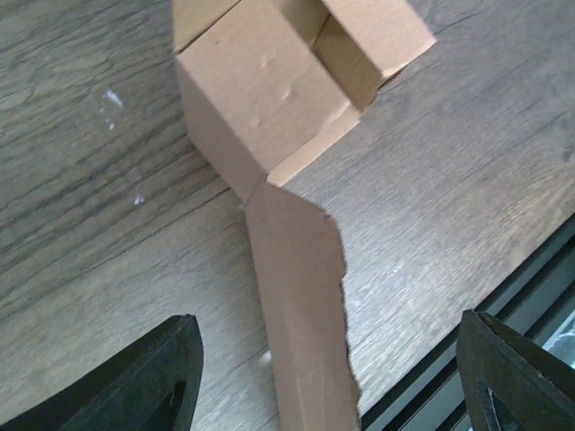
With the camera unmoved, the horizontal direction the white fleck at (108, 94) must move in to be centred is right.
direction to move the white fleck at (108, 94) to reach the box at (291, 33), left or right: right
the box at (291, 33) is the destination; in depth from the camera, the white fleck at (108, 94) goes closer
